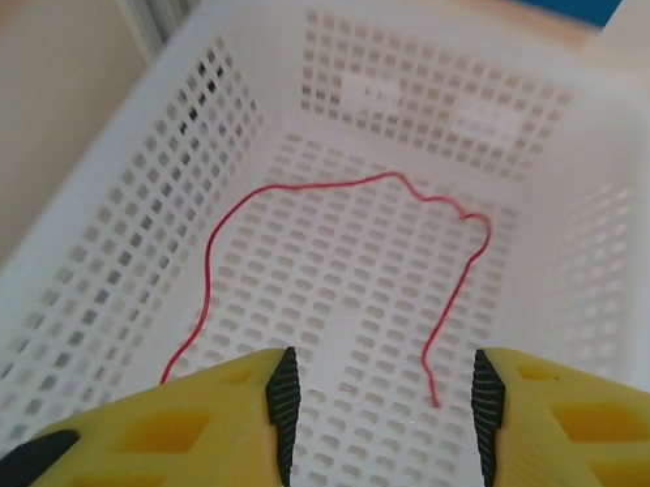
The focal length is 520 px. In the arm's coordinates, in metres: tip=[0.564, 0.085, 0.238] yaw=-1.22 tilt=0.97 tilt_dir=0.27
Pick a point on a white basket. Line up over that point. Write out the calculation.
White basket: pixel (496, 120)
Going straight down, the gripper lands at: (343, 438)
Gap right in the image ≈ 0.088 m
Gap up in the image ≈ 0.173 m
Image right, in the arm's axes = (cos(yaw), sin(yaw)) = (cos(-1.22), sin(-1.22)) = (0.344, -0.939)
Image up, in the arm's axes = (-sin(yaw), cos(yaw)) = (0.939, 0.344)
Move = gap right · image right + gap up · image up = 0.088 · (0.344, -0.939) + 0.173 · (0.939, 0.344) = (0.193, -0.023) m
New position = tip + move = (0.564, 0.085) + (0.193, -0.023) = (0.757, 0.062) m
Length of the move = √(0.193² + (-0.023)²) = 0.194 m
Already lined up (within 0.02 m)? 0.194 ≥ 0.02, so no
